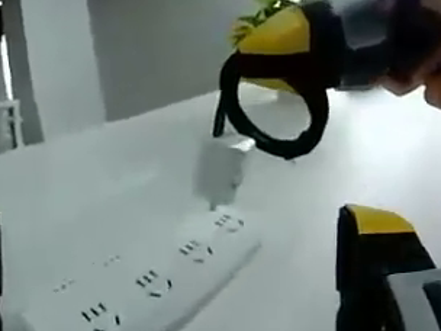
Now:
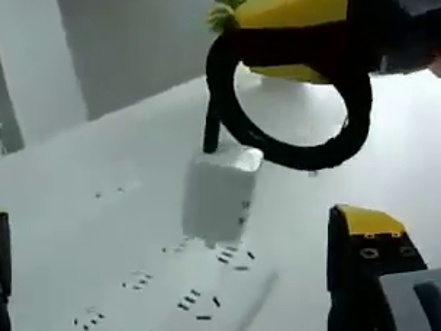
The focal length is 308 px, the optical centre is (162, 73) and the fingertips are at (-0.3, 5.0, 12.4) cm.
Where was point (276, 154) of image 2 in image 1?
[262, 143]
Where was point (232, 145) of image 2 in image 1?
[232, 133]
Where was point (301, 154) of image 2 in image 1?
[280, 145]
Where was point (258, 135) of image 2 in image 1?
[252, 128]
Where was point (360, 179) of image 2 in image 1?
[343, 172]
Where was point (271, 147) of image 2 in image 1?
[259, 138]
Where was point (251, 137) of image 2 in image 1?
[247, 128]
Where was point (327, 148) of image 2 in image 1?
[298, 142]
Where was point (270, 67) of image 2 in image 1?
[259, 79]
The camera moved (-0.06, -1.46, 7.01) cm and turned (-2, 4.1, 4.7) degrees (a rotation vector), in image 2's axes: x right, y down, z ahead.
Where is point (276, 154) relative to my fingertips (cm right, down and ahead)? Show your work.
Match in image 1: (262, 143)
Lens distortion: too large to triangulate
Depth: about 15.3 cm
Right of the camera: about 6.1 cm
Down from the camera: about 4.4 cm
Offset = (right, down, depth) - fingertips = (6.1, 4.4, 15.3) - (-0.3, 5.0, 12.4) = (6.4, -0.6, 2.9) cm
Between the fingers? no
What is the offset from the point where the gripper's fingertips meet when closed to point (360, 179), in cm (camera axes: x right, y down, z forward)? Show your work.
Match in image 1: (343, 172)
Lens distortion: too large to triangulate
Depth: about 24.9 cm
Right of the camera: about 20.0 cm
Down from the camera: about 10.7 cm
Offset = (right, down, depth) - fingertips = (20.0, 10.7, 24.9) - (-0.3, 5.0, 12.4) = (20.3, 5.7, 12.5) cm
Between the fingers? no
